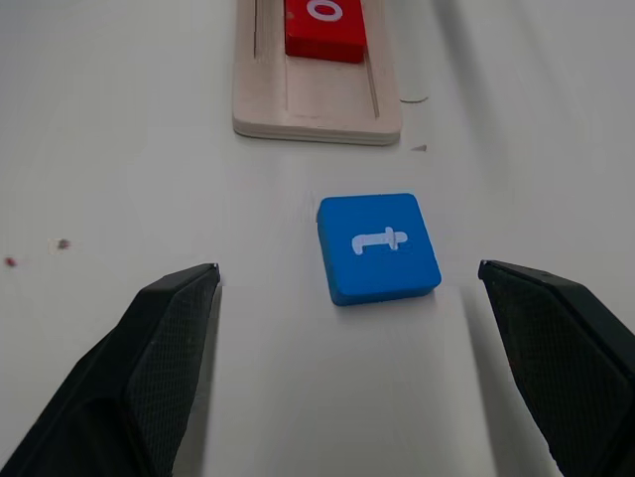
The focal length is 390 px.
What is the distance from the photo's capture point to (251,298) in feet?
0.355

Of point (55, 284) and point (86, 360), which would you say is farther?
point (55, 284)

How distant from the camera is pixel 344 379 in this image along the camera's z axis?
4.05 inches

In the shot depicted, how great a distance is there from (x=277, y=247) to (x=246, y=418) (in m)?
0.047

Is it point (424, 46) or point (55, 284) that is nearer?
point (55, 284)

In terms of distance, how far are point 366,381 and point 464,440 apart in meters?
0.029

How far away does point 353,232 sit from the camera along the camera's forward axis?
0.110m

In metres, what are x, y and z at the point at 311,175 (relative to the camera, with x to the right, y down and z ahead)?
(-0.001, -0.021, 0.133)

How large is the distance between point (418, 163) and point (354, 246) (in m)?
0.053

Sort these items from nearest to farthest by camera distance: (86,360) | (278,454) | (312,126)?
(86,360)
(278,454)
(312,126)

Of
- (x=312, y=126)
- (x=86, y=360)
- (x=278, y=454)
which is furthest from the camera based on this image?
(x=312, y=126)

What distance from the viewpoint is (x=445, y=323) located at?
11.3cm

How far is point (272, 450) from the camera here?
0.305 ft

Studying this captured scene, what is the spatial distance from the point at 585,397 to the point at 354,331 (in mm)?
56

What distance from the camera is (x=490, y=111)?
0.161m

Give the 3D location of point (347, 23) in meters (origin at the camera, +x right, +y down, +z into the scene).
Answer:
(0.014, -0.084, 0.154)

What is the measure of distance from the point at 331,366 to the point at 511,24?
0.185m

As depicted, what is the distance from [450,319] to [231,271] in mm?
65

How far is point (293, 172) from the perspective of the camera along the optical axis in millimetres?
132

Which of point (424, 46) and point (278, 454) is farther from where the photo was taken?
point (424, 46)

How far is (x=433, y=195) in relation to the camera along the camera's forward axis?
137 mm

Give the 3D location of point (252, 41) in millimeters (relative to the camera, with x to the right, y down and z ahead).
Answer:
(-23, -75, 149)

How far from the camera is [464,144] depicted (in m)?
0.151
